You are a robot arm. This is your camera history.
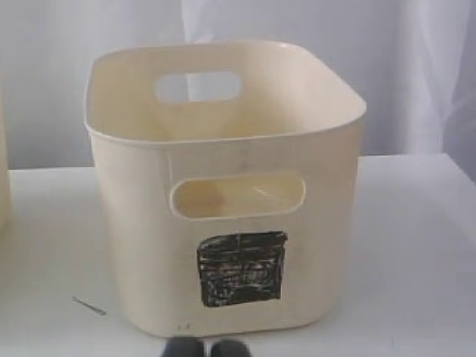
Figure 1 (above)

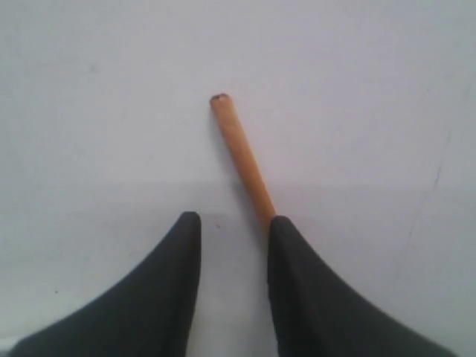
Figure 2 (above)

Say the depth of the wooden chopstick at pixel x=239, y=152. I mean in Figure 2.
127mm

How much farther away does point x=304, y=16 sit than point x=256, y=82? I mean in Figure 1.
117mm

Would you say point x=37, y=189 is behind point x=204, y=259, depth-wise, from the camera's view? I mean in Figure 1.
yes

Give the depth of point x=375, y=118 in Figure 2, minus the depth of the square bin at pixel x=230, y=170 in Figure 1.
-252mm

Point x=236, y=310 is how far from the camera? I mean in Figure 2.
145mm

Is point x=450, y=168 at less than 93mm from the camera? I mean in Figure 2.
no

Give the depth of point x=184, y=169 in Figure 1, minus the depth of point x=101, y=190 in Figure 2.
250mm

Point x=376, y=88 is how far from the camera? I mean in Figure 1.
797mm

